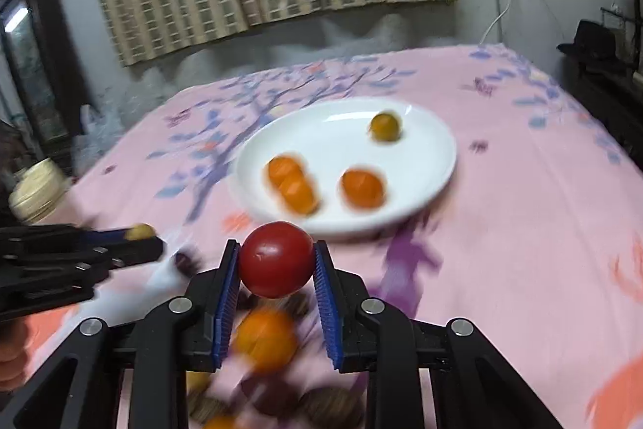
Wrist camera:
**Figure out whether the red tomato at x=276, y=255 or the orange at x=363, y=187 is nearer the camera. Reply in plain English.**
Between the orange at x=363, y=187 and the red tomato at x=276, y=255, the lens is nearest to the red tomato.

**Edge to edge, how wide is the orange at x=363, y=187? Reply in plain English.**
The physical width of the orange at x=363, y=187 comes out to 1.5 inches.

**What's the depth to the yellow fruit at x=385, y=125? Reply in plain English.**
From the viewpoint of this photo, the yellow fruit at x=385, y=125 is 13.4 inches away.

